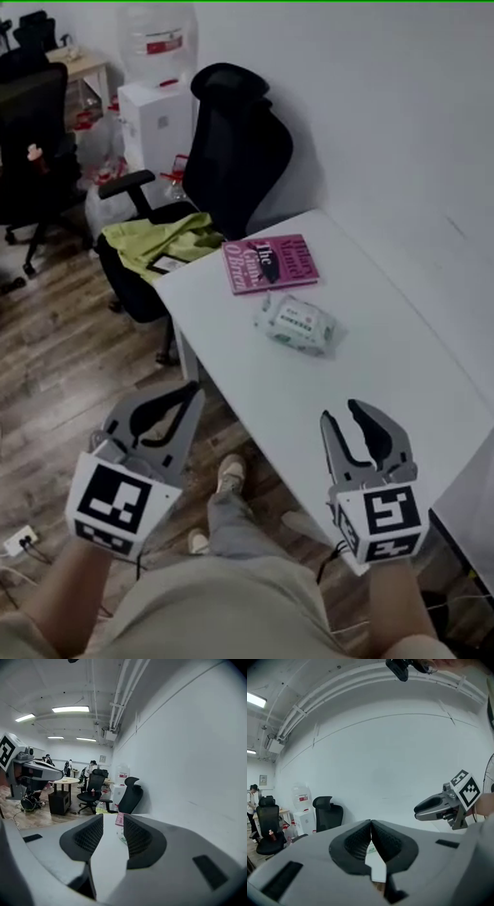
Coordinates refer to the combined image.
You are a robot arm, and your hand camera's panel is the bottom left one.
Input: What distance is the point at (x=85, y=804) from the camera at (cm)? A rough figure will do. Just the number.
Output: 188
Input: Can you measure the pack at (x=121, y=835) to the point at (x=85, y=804) (cm)? A rough figure will do. Just the number.
Output: 182
Input: what is distance between the point at (x=105, y=747) and the point at (x=141, y=764)
[cm] A rough figure will do. Just the number.
Output: 452
